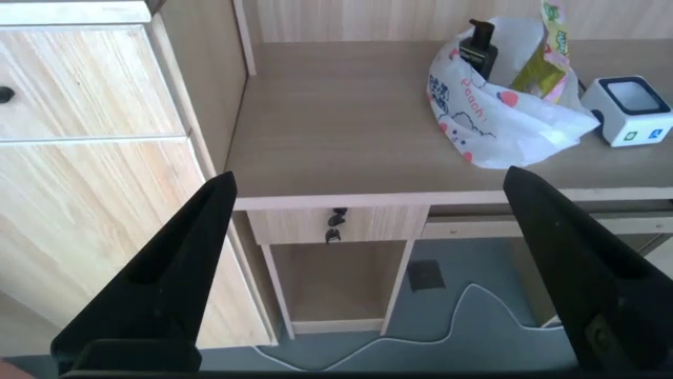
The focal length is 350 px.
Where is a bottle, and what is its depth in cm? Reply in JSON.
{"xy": [477, 51], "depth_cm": 55.6}
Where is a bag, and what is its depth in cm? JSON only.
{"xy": [508, 130], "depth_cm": 47.4}
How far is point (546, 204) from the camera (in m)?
0.10
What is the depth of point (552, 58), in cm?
44.5
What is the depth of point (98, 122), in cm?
36.7
